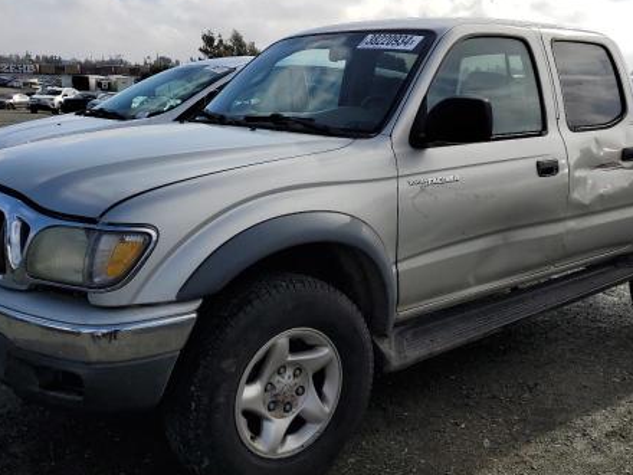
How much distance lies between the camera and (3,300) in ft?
8.33

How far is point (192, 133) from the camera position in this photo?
3.29 m

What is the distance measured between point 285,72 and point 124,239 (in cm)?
186

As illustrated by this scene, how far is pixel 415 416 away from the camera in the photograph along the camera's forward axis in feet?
11.9

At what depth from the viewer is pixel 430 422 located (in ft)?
11.7

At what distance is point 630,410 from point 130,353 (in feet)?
8.82

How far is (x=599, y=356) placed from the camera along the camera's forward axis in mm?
4508

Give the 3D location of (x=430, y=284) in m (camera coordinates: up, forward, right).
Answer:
(-0.21, 3.29, 0.52)

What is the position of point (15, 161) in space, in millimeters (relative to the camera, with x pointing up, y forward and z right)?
(297, 2908, -1187)

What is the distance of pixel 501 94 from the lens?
3.72 metres

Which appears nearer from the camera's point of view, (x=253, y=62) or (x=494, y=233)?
(x=494, y=233)

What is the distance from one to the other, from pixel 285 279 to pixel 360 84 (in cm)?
124

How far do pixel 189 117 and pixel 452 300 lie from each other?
1799 mm

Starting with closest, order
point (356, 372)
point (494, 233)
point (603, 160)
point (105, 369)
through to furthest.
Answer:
point (105, 369)
point (356, 372)
point (494, 233)
point (603, 160)

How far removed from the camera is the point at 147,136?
322 centimetres

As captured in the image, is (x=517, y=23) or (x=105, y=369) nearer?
(x=105, y=369)

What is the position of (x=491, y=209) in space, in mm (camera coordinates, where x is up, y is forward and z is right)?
(134, 3450, 836)

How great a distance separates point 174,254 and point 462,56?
6.11 feet

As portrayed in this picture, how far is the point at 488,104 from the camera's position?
3.04 m

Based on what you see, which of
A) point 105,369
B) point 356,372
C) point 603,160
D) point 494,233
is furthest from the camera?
point 603,160

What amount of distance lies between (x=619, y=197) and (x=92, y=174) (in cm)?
312

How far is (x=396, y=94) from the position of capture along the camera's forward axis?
3289 mm

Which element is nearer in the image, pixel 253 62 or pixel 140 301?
pixel 140 301
